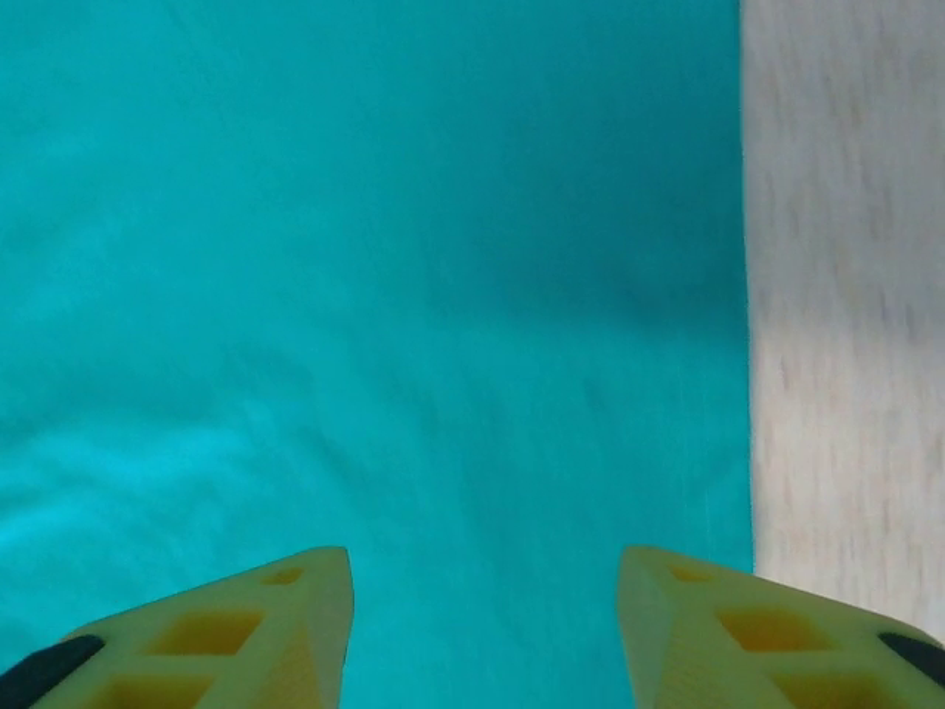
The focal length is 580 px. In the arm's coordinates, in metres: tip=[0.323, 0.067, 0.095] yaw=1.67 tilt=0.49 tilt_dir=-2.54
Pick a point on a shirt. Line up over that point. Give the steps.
Shirt: pixel (369, 297)
Spot straight below the gripper: (550, 466)
Gap right in the picture: about -0.057 m
Gap up in the picture: about 0.052 m
Picture right, in the arm's axes = (cos(yaw), sin(yaw)) = (cos(1.67), sin(1.67)) = (-0.099, 0.995)
Picture up, in the arm's axes = (-sin(yaw), cos(yaw)) = (-0.995, -0.099)
Move = gap right * picture right + gap up * picture up = -0.057 * (-0.099, 0.995) + 0.052 * (-0.995, -0.099) = (-0.046, -0.062) m
New position = tip + move = (0.323, 0.067) + (-0.046, -0.062) = (0.277, 0.005) m
Distance to move = sqrt((-0.046)^2 + (-0.062)^2) = 0.077 m
Lined up before moving (within 0.02 m)? 0.077 >= 0.02, so no
